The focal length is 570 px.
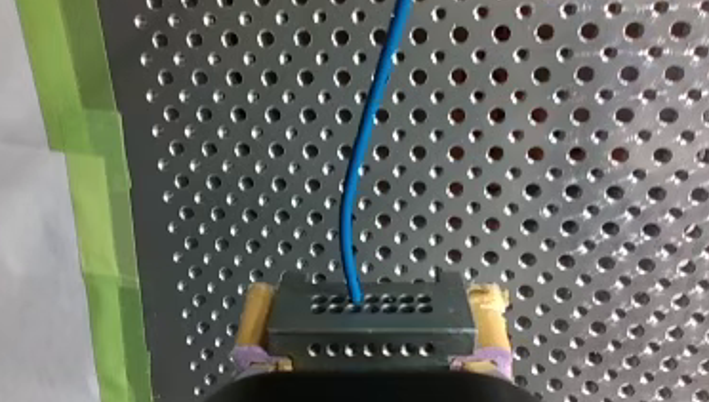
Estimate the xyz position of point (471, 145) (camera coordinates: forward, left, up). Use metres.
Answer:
(0.301, -0.062, 0.029)

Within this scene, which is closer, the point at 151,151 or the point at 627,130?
the point at 627,130

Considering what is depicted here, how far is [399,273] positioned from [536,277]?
77mm

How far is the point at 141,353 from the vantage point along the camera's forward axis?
391 millimetres

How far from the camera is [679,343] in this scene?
0.313 m

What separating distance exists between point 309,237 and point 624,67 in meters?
0.187

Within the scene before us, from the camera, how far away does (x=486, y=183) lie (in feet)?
1.002

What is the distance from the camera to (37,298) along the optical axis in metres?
0.401

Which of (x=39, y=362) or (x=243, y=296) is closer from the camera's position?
(x=243, y=296)

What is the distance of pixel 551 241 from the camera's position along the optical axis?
0.311 meters

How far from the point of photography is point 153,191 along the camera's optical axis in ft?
1.144

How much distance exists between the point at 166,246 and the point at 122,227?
30mm

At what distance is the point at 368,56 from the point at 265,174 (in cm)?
8.9

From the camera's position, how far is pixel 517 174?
0.303 m

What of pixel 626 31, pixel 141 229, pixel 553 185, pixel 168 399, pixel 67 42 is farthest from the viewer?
pixel 168 399

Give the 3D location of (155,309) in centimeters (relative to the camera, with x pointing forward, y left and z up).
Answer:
(37.7, 13.0, -7.1)

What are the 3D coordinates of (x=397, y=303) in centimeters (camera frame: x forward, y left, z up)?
(12.3, -0.9, -2.2)

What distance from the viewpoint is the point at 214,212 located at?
0.347 metres

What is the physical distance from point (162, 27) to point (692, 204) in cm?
29.1

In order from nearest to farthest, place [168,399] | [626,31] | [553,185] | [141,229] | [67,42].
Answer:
[626,31] < [553,185] < [67,42] < [141,229] < [168,399]

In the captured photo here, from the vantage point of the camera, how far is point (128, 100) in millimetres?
333

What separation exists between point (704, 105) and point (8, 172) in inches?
15.64
